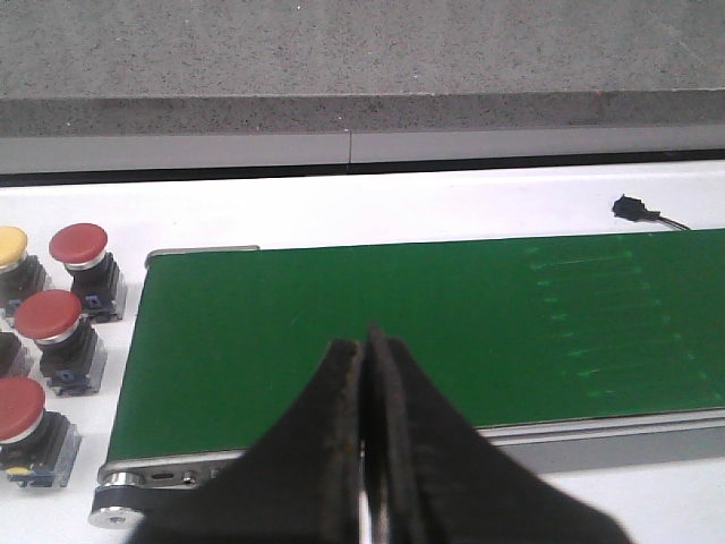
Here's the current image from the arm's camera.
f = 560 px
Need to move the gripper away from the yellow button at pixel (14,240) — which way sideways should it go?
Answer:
right
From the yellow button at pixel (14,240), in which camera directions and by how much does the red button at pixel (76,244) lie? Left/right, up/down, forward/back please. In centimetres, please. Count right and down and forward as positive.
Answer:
(+4, +0, +0)
